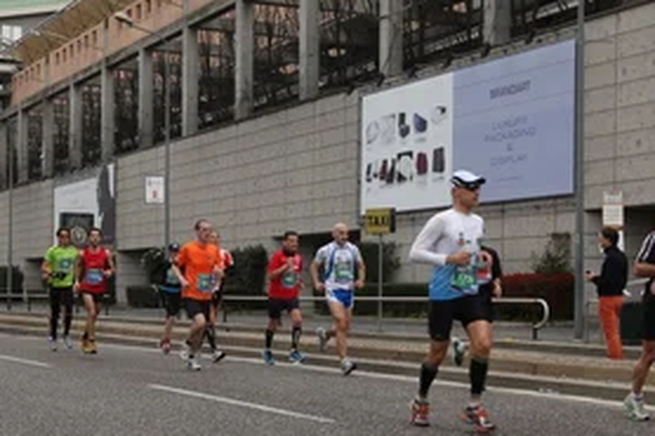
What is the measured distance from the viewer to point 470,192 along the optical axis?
8.32 meters

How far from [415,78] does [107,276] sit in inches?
747

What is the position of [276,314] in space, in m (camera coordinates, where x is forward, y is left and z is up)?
(15.91, 0.71, -1.36)

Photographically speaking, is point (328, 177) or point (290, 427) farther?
point (328, 177)

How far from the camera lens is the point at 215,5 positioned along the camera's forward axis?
4744 centimetres

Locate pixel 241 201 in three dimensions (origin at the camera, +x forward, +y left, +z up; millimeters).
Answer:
(44700, 3386, 634)

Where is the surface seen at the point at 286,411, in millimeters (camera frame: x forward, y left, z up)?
(8861, 326, -1524)

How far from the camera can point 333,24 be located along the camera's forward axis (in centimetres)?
4259

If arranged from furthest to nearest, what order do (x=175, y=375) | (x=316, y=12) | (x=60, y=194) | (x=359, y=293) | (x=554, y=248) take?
(x=60, y=194) > (x=316, y=12) > (x=359, y=293) > (x=554, y=248) > (x=175, y=375)

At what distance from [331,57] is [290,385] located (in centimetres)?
3306

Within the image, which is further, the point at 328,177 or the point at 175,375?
the point at 328,177

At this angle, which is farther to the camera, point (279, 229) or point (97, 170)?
point (97, 170)

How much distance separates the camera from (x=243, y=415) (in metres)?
8.44

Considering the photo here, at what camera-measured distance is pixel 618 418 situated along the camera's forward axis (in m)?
8.97

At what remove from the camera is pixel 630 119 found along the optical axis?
27599 millimetres

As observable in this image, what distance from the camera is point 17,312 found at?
41.5m

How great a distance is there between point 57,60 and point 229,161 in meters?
24.7

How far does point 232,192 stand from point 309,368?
31300 millimetres

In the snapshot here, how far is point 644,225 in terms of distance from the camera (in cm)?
2822

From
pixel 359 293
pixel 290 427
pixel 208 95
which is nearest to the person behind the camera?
pixel 290 427

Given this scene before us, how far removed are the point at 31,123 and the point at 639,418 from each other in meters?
64.6

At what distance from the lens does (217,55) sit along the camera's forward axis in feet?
166

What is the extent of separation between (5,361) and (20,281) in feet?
177
